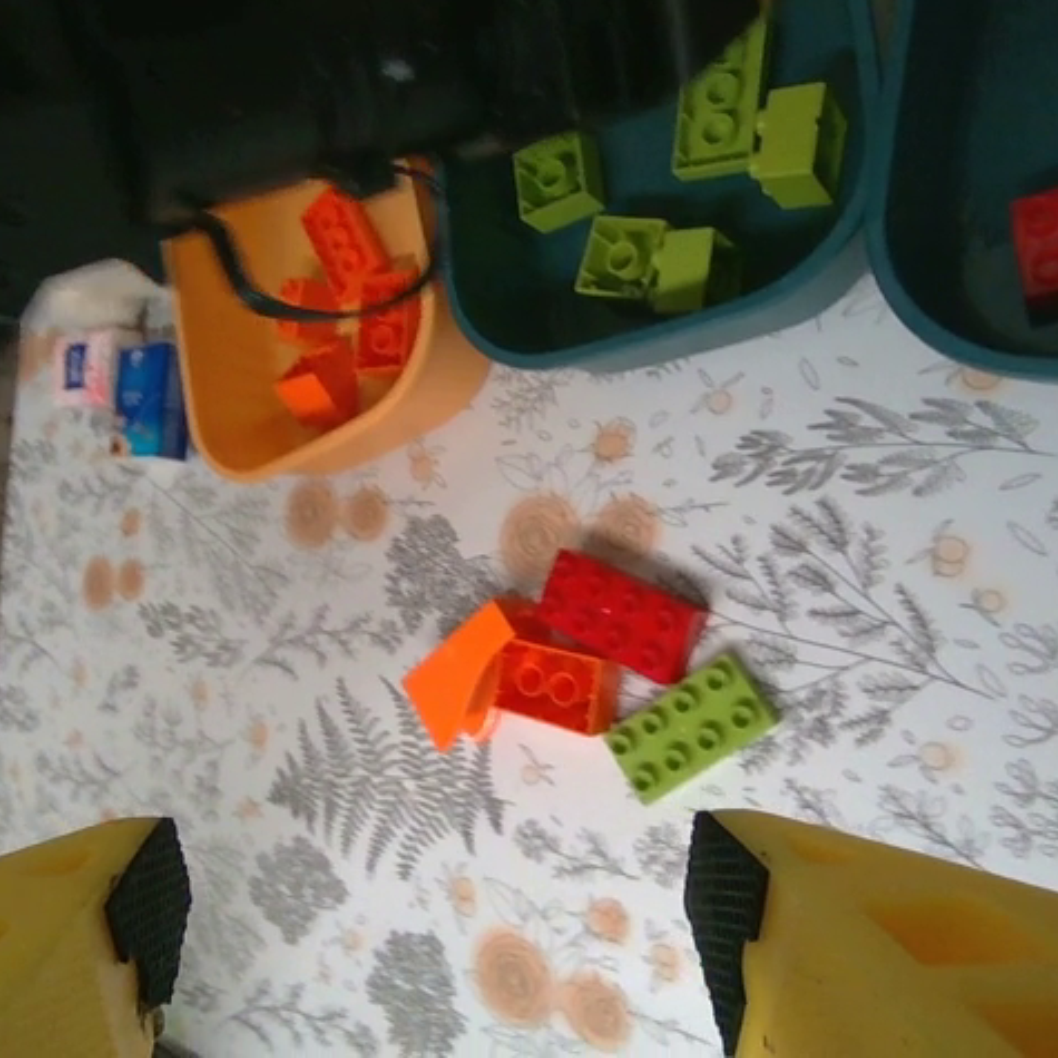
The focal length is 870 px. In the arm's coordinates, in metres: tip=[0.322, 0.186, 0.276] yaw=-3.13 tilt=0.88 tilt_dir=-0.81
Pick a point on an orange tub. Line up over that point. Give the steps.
Orange tub: at (234, 357)
Where the gripper would land: (918, 713)
Error right in the image ≈ -0.305 m
Error up in the image ≈ 0.188 m
Image right, in the arm's axes = (cos(yaw), sin(yaw)) = (cos(-3.13), sin(-3.13)) = (-1.000, -0.012)
Image up, in the arm's axes = (-sin(yaw), cos(yaw)) = (0.012, -1.000)
Move = error right × image right + error up × image up = -0.305 × (-1.000, -0.012) + 0.188 × (0.012, -1.000) = (0.307, -0.184) m
Goal = tip + move = (0.322, 0.186) + (0.307, -0.184) = (0.629, 0.002) m
Length of the move = √(0.307² + (-0.184)²) = 0.358 m
Lined up to begin with (within 0.02 m)? 0.358 ≥ 0.02, so no
